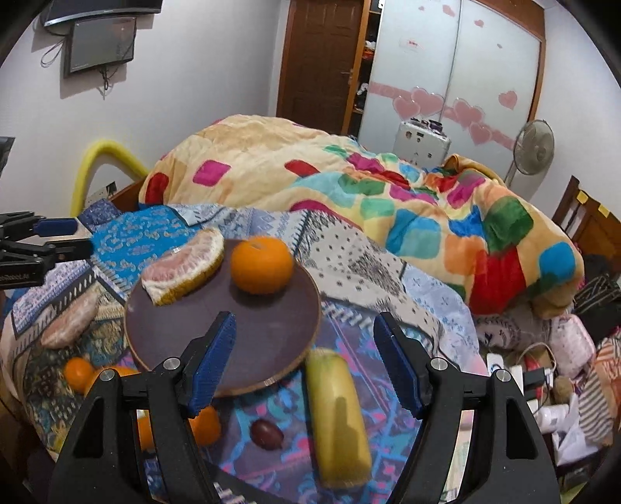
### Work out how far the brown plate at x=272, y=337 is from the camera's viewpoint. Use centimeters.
20.4 centimeters

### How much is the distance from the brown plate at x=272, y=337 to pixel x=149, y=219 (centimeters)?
28.7 centimeters

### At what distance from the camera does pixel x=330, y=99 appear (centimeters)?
209.1 centimeters

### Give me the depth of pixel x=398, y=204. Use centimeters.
50.7 centimeters

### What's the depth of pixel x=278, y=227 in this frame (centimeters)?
42.9 centimeters

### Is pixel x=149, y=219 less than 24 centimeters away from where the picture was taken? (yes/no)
no

